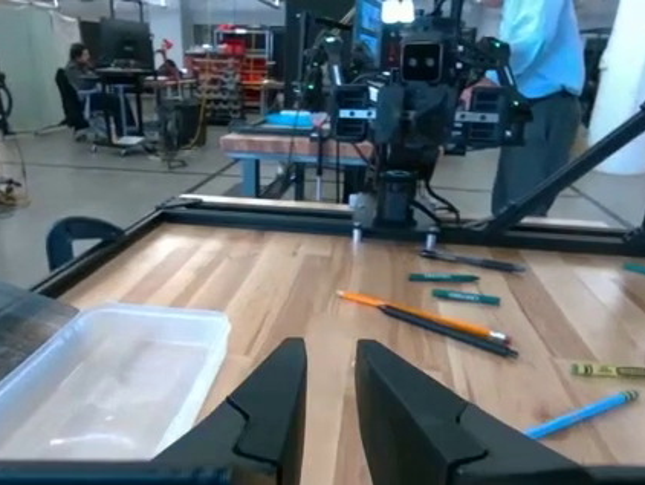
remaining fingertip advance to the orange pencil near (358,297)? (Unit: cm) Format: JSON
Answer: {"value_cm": 41.0}
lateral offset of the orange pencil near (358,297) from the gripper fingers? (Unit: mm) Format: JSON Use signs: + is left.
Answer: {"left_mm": -61}
